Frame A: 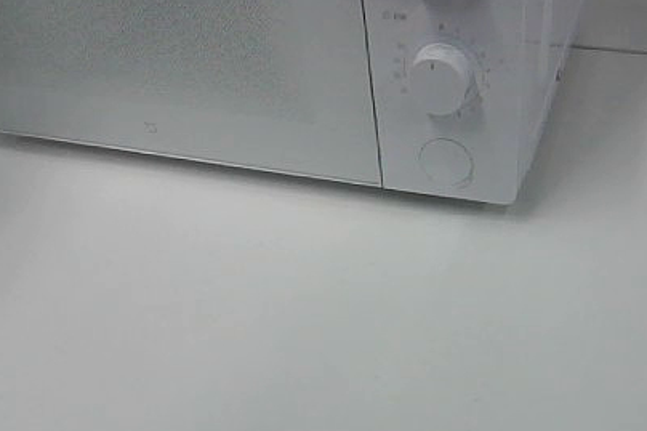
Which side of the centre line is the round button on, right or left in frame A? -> Right
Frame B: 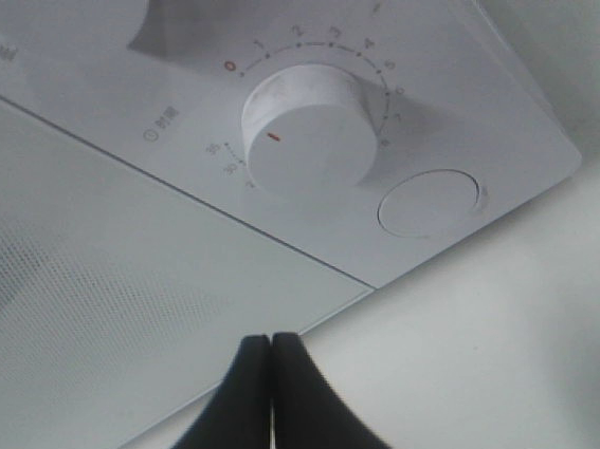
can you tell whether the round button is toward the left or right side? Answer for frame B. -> Right
